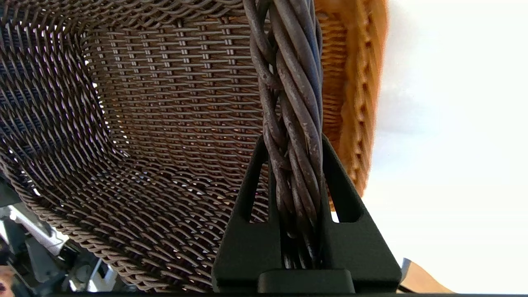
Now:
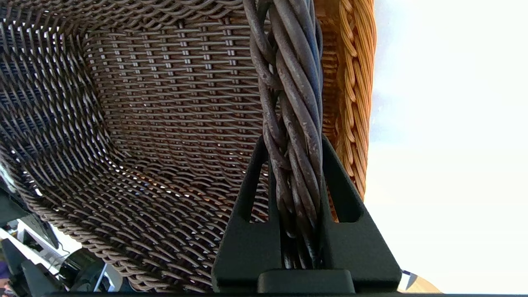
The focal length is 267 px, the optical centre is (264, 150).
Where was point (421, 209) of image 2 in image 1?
[416, 198]
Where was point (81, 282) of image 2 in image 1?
[81, 264]
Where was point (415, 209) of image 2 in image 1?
[410, 198]
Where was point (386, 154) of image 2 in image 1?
[386, 144]
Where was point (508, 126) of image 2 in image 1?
[499, 120]
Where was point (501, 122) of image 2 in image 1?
[493, 116]
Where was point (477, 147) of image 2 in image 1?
[470, 139]
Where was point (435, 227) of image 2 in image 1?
[428, 216]
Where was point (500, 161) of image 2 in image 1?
[491, 153]
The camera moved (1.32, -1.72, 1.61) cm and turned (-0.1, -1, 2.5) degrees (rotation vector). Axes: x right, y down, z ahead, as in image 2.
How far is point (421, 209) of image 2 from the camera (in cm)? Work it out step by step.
Same point in image 1: (416, 198)
Lens distortion: small
Without the rotation = (416, 198) rotated by (0.1, 1, -2.5) degrees = (424, 191)
Parallax in y = 191 - 209 = -18 px
Pixels from centre = 191 - 150 = 41 px
Depth = (focal length * move down - pixels from centre * move ahead) / parallax = (267 * (-1.72) - 41 * 1.61) / (-18) = (-459.24 - 66.01) / (-18) = -525.25 / (-18) = 29.2 cm
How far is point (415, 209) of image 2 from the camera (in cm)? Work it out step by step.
Same point in image 1: (410, 198)
Lens distortion: small
Without the rotation = (410, 198) rotated by (0.1, 1, -2.5) degrees = (418, 191)
Parallax in y = 191 - 209 = -18 px
Pixels from centre = 191 - 150 = 41 px
Depth = (focal length * move down - pixels from centre * move ahead) / parallax = (267 * (-1.72) - 41 * 1.61) / (-18) = (-459.24 - 66.01) / (-18) = -525.25 / (-18) = 29.2 cm
